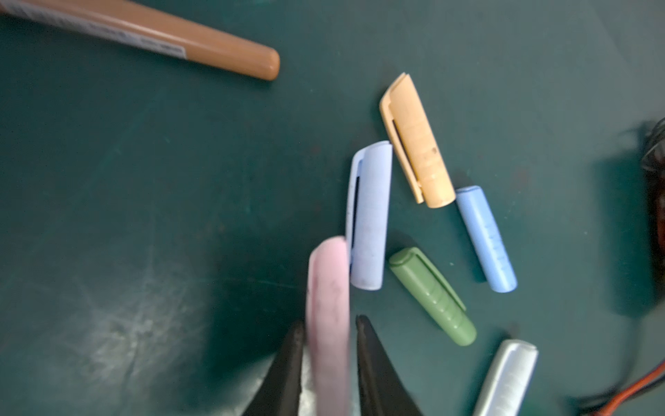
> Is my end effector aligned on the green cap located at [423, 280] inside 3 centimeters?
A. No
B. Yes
A
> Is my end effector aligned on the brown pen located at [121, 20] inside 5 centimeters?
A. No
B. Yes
A
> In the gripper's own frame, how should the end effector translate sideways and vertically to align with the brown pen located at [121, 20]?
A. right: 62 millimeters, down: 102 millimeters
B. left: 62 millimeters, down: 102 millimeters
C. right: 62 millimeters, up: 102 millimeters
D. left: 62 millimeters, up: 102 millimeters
D
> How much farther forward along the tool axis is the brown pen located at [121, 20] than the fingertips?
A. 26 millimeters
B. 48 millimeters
A
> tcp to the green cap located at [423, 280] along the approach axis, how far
17 millimeters.
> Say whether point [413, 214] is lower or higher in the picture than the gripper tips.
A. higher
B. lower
A
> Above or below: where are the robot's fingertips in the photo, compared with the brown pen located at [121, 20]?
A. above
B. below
B
